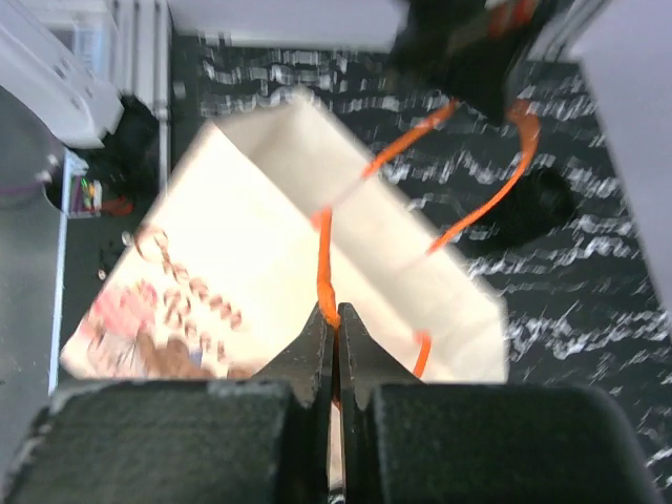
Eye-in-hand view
the spot at pixel (578, 89) distance from viewpoint:
0.76 m
the spot at pixel (85, 75) to the spot at pixel (578, 89) straight line:
0.79 m
the spot at pixel (85, 75) distance from viewpoint:
0.38 m
the spot at pixel (618, 442) ↔ the spot at pixel (84, 42) distance:
0.76 m
d(the spot at pixel (425, 175), the spot at pixel (368, 62)):
0.22 m
